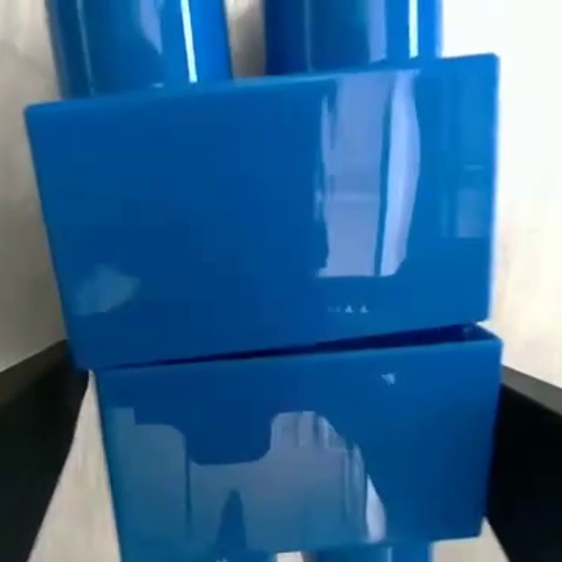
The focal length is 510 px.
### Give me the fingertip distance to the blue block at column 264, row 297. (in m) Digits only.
0.037

